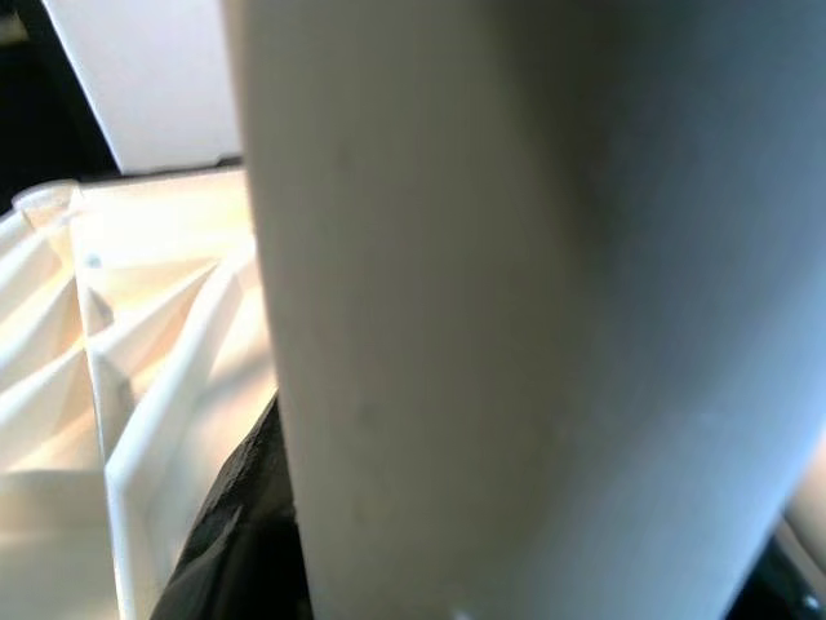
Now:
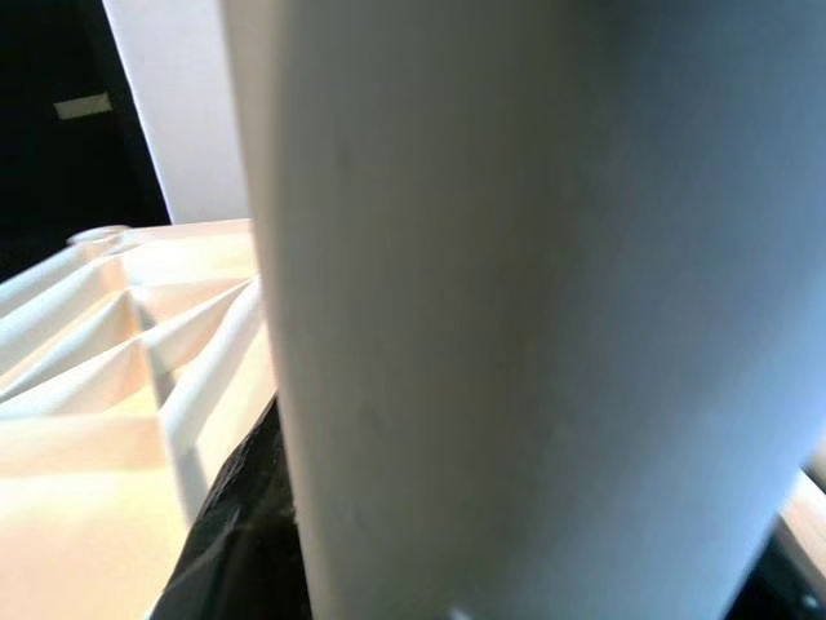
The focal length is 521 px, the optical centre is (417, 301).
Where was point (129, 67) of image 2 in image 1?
out of view
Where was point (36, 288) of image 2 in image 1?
out of view
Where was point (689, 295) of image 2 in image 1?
out of view
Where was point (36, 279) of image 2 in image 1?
out of view
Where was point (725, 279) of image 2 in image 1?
out of view
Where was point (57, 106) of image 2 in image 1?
out of view
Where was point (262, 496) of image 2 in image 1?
on the gripper
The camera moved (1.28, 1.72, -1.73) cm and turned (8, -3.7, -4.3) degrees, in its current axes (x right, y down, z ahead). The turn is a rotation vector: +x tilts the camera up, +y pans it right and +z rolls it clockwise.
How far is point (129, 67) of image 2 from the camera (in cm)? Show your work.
Match in image 1: out of view, so can't triangulate
Estimated depth ≈ 67.1 cm
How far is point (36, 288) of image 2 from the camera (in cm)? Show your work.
Match in image 1: out of view, so can't triangulate
Estimated depth ≈ 42.5 cm
